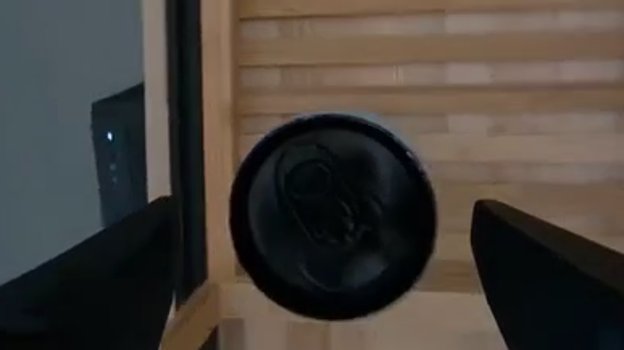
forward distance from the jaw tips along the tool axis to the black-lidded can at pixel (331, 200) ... 2.6 centimeters.
